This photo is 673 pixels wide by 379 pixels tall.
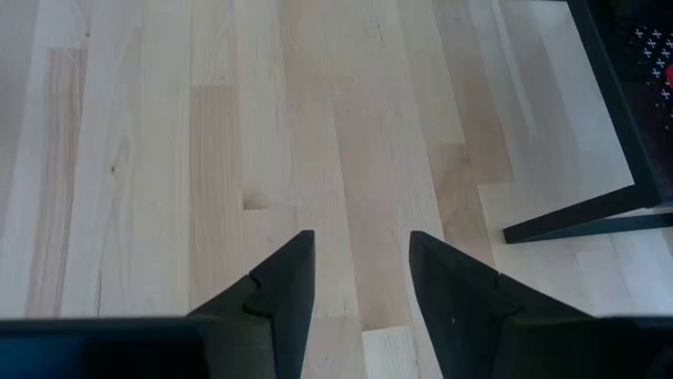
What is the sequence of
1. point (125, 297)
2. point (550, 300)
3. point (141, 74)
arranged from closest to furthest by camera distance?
point (550, 300) < point (125, 297) < point (141, 74)

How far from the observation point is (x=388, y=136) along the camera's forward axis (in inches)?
13.96

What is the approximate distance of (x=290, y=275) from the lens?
0.07 m

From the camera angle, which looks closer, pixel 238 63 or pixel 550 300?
pixel 550 300

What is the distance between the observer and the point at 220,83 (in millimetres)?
341

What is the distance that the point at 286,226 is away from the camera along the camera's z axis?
12.22 inches

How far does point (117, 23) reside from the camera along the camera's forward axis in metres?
0.34

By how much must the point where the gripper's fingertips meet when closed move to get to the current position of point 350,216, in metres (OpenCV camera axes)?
(0.004, 0.008, 0.214)

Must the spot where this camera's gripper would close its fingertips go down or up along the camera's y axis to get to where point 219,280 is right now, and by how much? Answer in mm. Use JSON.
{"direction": "down", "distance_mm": 59}

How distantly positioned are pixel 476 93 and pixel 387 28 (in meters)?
0.13

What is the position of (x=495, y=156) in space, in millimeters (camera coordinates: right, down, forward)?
(174, -35, 369)

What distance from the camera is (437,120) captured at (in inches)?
14.58

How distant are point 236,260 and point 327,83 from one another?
201mm

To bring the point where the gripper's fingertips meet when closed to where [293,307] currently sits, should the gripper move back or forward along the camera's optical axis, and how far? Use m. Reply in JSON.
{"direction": "back", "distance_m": 0.037}

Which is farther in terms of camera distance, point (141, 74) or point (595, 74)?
point (141, 74)

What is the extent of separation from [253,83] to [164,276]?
7.86 inches

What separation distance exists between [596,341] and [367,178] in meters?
0.30

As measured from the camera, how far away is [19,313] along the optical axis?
25.9 cm

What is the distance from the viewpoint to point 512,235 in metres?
0.33

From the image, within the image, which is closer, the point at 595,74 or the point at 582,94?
the point at 595,74

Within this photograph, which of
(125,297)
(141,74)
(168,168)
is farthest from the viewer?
(141,74)

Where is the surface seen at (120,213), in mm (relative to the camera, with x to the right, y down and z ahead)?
(-184, 21, 291)

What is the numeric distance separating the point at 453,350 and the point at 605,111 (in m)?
0.47

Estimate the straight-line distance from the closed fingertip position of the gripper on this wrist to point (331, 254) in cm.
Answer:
20.5

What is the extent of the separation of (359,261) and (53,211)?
26.3 centimetres

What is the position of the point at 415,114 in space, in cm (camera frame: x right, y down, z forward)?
(8.7, -8.0, 36.8)

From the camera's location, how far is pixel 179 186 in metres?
0.30
